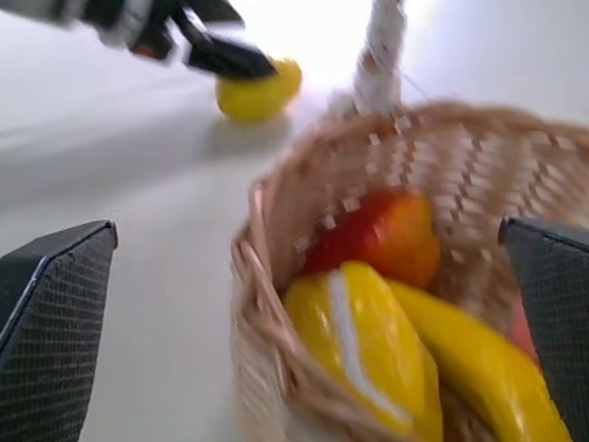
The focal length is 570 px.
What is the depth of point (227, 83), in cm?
40.6
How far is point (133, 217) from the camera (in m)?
0.351
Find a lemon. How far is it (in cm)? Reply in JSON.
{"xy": [247, 101], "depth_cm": 41.3}
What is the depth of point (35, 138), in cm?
41.5
